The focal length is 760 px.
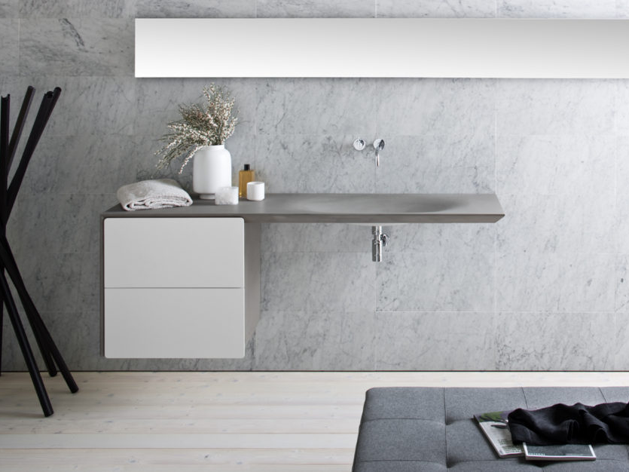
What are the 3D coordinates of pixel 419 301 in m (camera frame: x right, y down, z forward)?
(0.54, 0.33, 3.90)

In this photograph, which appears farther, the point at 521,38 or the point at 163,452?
the point at 521,38

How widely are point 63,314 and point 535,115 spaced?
102 inches

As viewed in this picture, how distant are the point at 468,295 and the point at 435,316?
20cm

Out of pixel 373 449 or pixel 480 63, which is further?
pixel 480 63

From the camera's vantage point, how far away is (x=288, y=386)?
3739mm

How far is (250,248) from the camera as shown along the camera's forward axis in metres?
3.52

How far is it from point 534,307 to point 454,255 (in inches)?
19.1

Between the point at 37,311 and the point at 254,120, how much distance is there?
1385mm

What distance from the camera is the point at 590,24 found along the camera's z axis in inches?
144

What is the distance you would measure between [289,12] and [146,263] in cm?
143

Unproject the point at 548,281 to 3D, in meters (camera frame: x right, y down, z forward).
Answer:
(1.19, 0.23, 3.87)

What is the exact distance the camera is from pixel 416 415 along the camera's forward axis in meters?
2.36

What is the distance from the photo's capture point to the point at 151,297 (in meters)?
3.31

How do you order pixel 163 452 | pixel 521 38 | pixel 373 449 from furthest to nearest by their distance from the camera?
pixel 521 38 > pixel 163 452 > pixel 373 449

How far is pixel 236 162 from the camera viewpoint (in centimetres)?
385

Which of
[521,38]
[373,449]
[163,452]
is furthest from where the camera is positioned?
[521,38]

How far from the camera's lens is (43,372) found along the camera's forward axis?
3940 millimetres

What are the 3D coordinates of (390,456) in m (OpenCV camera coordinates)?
(0.21, 0.60, 2.07)

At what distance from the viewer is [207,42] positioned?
3719 millimetres

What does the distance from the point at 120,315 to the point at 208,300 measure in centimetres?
38

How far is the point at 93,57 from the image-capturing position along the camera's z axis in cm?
379
